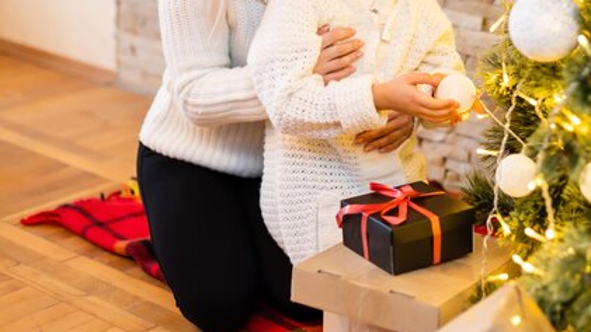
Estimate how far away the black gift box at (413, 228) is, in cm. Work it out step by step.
Edges: (337, 223), (474, 223)
Physical size ≈ 19.9 cm
Size in the image = 474 - 337 = 137 px
Focal length ≈ 1110 px
Depth = focal length · physical size / size in the image = 1110 · 19.9 / 137 = 161.2 cm
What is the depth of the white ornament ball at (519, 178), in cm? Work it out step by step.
Edges: (516, 153), (516, 198)
Physical size ≈ 5.9 cm
Size in the image = 198 - 153 = 45 px
Depth = focal length · physical size / size in the image = 1110 · 5.9 / 45 = 145.5 cm
